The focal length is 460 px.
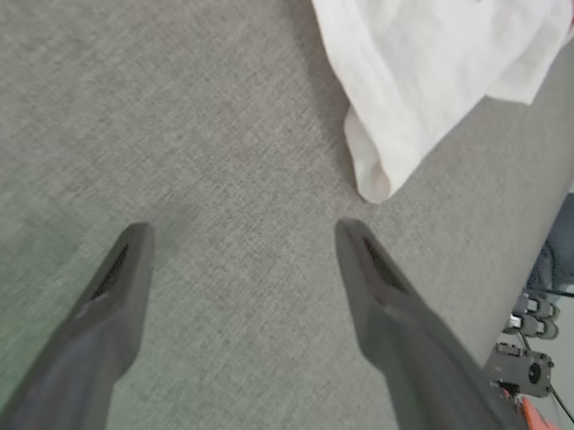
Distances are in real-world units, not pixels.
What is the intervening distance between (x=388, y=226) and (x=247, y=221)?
0.067 metres

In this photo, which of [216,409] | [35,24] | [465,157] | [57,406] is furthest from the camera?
[465,157]

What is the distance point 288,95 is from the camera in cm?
16.5

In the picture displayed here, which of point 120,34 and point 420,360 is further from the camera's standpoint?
point 120,34

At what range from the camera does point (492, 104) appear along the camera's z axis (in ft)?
0.787

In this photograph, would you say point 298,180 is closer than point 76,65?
No

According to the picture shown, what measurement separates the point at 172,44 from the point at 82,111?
0.121ft

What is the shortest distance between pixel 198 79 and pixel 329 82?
5.5cm

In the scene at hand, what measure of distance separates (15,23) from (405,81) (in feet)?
0.423

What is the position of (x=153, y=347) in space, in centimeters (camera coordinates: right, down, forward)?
(-3.9, 3.9, 13.7)

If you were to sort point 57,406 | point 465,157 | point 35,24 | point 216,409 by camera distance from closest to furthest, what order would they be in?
point 57,406 < point 35,24 < point 216,409 < point 465,157

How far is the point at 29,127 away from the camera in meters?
0.118

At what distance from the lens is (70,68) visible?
4.88 inches

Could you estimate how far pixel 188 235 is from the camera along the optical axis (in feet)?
0.470

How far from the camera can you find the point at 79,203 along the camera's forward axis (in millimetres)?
125

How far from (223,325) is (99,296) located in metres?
0.074

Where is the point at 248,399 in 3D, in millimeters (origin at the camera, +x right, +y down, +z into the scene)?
(-13, 60, 157)

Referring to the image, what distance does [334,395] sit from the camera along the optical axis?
18.0 cm

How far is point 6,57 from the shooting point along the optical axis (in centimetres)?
11.5

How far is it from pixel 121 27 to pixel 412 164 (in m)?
0.113

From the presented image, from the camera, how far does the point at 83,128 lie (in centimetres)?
12.6

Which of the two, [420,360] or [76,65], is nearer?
[420,360]

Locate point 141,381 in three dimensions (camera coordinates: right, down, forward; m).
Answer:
(-0.042, 0.048, 0.135)
